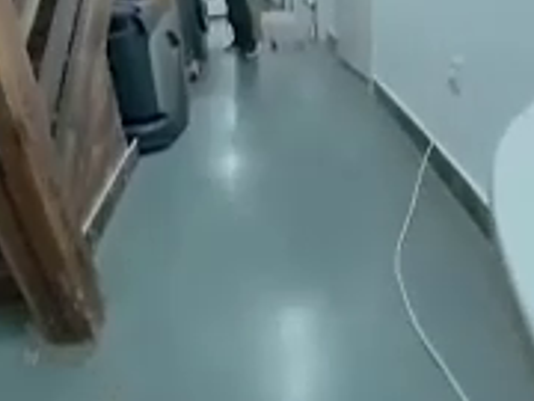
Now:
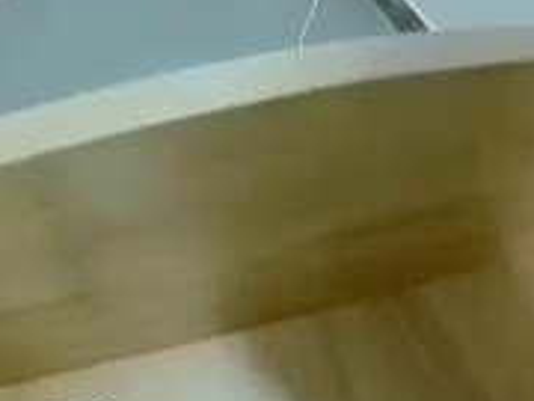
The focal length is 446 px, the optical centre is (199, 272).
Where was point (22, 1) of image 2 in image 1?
[152, 186]
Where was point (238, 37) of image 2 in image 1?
[342, 242]
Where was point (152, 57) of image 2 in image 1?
[265, 256]
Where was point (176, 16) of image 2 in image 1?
[287, 217]
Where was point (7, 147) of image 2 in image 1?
out of view
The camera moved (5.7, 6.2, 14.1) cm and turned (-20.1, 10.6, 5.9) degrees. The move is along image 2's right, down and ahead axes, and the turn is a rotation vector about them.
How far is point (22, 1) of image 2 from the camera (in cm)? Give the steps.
In image 1: (152, 186)
Lens distortion: too large to triangulate
Estimated depth ~ 150.8 cm
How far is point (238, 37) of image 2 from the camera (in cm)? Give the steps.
In image 1: (342, 242)
Lens distortion: too large to triangulate
Estimated depth ~ 123.8 cm
